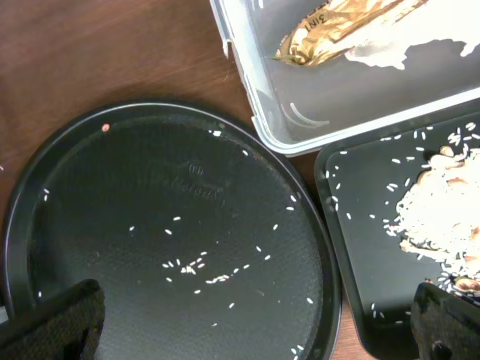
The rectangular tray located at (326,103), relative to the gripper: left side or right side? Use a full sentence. Measured against the claw, the rectangular tray located at (326,103) lies right.
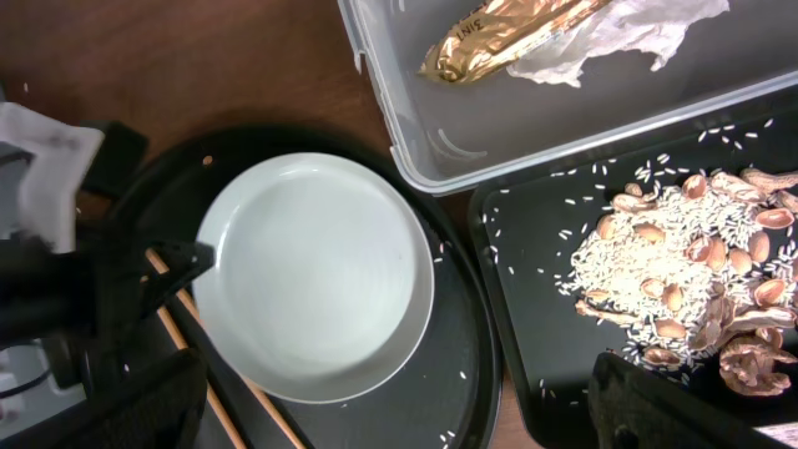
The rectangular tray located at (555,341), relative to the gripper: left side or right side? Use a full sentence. Measured against the claw, the rectangular tray located at (555,341) lies right.
